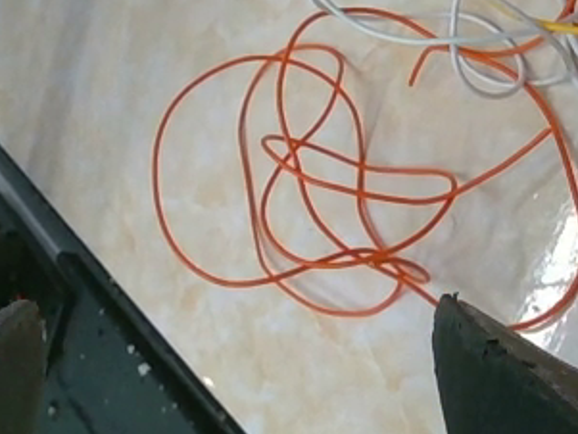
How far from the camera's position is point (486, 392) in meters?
0.12

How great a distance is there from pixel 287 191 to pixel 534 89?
0.401 feet

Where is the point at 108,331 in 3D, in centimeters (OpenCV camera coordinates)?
(-10.5, 6.6, 43.5)

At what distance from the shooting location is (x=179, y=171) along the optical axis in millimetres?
401

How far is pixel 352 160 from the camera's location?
11.80 inches

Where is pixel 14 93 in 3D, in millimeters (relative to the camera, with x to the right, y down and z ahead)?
(-234, -105, 630)

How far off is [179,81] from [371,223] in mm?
175

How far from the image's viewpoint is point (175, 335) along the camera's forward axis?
0.38 m

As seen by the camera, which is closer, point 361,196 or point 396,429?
point 396,429

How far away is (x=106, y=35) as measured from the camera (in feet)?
1.63

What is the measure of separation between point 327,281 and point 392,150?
59 millimetres

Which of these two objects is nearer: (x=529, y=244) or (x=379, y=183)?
(x=529, y=244)

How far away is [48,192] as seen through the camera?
540mm

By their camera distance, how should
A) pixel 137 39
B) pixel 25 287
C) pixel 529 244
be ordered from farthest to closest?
pixel 25 287
pixel 137 39
pixel 529 244

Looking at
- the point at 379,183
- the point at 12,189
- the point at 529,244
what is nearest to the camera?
the point at 529,244

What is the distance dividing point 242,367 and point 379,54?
148 millimetres

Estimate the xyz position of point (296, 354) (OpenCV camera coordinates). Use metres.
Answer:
(0.003, 0.056, 0.310)

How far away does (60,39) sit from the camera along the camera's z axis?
0.56 meters

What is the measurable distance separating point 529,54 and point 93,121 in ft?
1.07

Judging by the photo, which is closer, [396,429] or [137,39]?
[396,429]

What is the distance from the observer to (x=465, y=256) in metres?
0.25

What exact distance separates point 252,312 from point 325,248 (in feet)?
0.17

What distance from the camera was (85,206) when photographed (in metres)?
0.49
